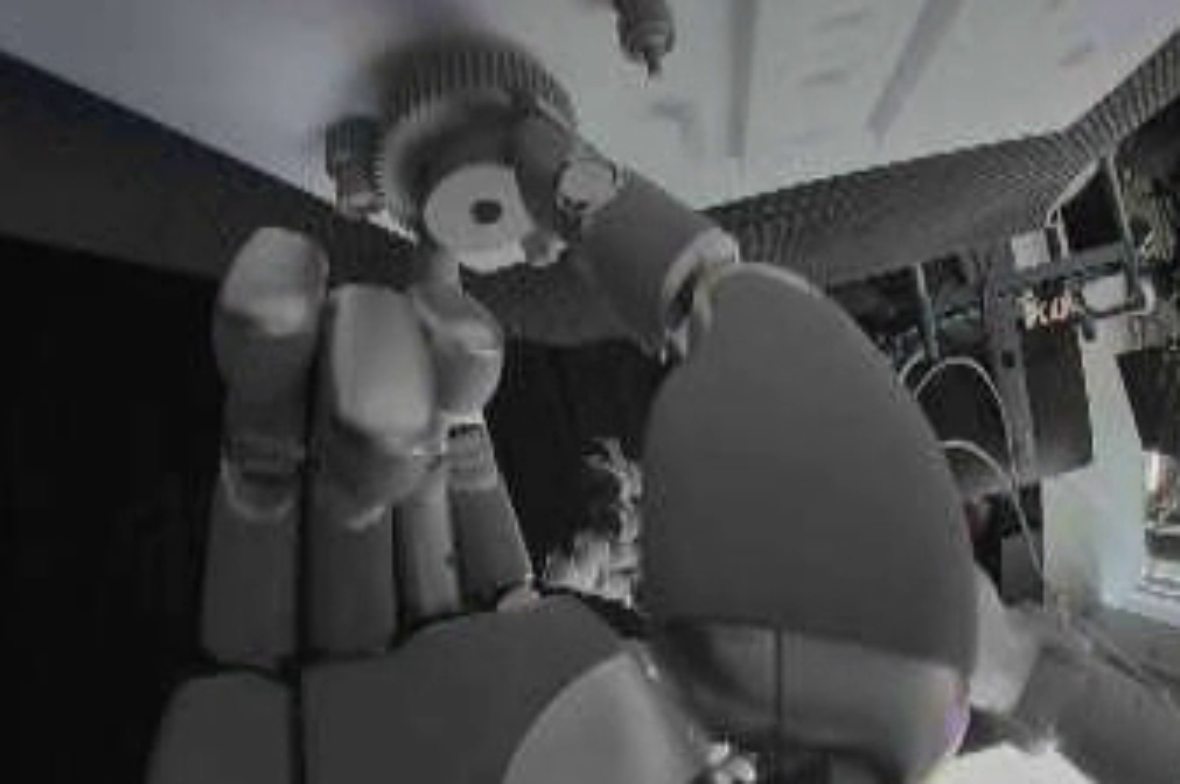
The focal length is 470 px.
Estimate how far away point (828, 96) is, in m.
0.142
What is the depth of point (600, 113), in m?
0.156
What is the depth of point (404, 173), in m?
0.130
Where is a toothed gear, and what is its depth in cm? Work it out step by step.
Location: (446, 96)
Endpoints: (379, 163), (533, 60)
Size in pixels = sqrt((533 - 379)**2 + (163 - 60)**2) = 185 px
Physical size ~ 4.8 cm
Depth = focal length * physical size / size in pixels = 470 * 4.8 / 185 = 12.2 cm
